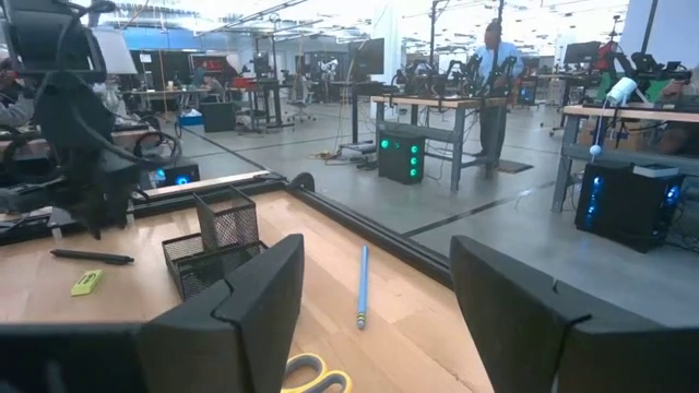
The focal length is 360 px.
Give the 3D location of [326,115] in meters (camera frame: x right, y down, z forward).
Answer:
(-0.337, -1.234, 5.394)

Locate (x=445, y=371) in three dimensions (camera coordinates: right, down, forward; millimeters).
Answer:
(87, 157, 315)

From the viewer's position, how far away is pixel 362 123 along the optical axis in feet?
16.262

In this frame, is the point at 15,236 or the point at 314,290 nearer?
the point at 314,290

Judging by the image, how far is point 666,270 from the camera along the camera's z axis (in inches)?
79.78

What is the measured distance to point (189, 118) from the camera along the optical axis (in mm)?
4905

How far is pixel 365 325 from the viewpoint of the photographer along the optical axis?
1.232ft

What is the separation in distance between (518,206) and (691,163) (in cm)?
110.4

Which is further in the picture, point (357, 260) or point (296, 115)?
point (296, 115)

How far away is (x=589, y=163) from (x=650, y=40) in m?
1.296

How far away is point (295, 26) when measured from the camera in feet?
16.033

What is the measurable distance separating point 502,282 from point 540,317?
1.2cm

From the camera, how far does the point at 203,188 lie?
0.792 metres

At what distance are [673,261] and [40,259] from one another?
2.916 metres

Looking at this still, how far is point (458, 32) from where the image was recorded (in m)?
4.207

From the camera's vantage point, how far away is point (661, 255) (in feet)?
7.124

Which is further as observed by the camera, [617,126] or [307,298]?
[617,126]

